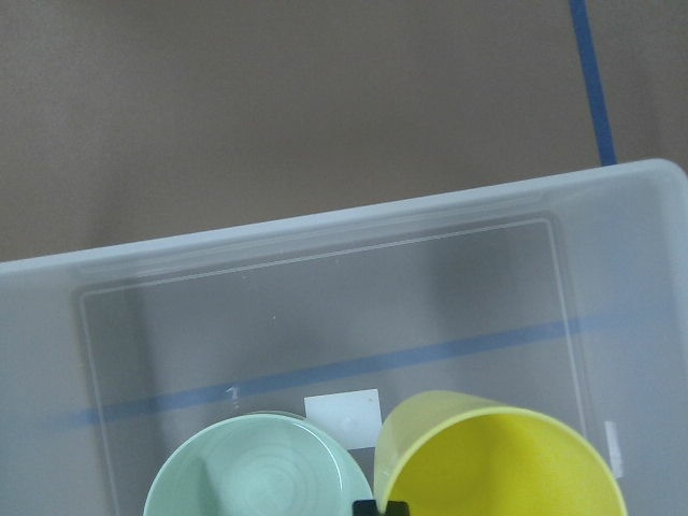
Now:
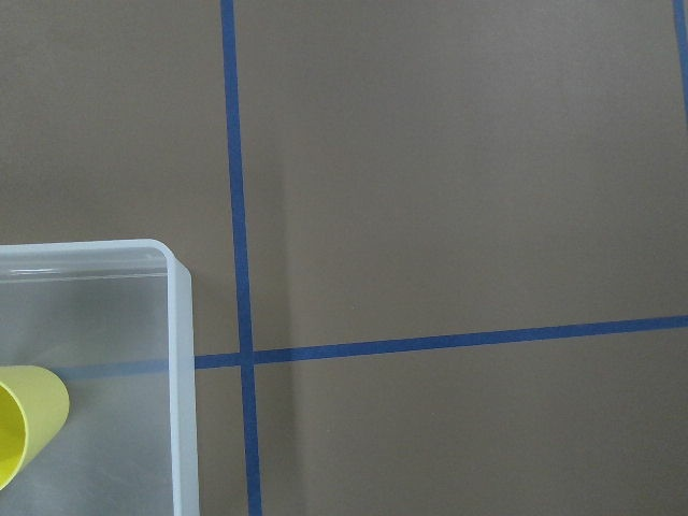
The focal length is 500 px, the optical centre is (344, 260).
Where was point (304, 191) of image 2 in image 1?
[678, 99]
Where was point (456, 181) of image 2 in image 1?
out of view
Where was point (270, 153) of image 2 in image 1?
[631, 55]
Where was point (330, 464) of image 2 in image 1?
out of view
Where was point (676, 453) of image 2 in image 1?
out of view
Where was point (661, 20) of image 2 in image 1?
out of view
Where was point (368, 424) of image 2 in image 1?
out of view
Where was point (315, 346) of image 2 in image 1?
out of view
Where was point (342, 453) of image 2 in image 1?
out of view
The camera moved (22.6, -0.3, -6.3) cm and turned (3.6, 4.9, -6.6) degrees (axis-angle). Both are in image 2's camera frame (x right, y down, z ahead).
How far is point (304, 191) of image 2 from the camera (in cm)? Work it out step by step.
Match in image 1: (678, 99)
Lens distortion: small
With the camera's turn undone = (678, 99) rotated by (-3.6, -4.9, 6.6) degrees = (628, 174)
Disparity in x = 628 - 304 = 324 px
Pixels from centre = 628 - 344 = 284 px
Depth = (focal length × move right - pixels from centre × move ahead) / disparity = (500 × 22.6 - 284 × (-6.3)) / 324 = (11300 - (-1789.2)) / 324 = 13089.2 / 324 = 40.4 cm
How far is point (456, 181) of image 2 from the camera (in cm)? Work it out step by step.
Match in image 1: out of view, so can't triangulate
Depth ≈ 41.8 cm
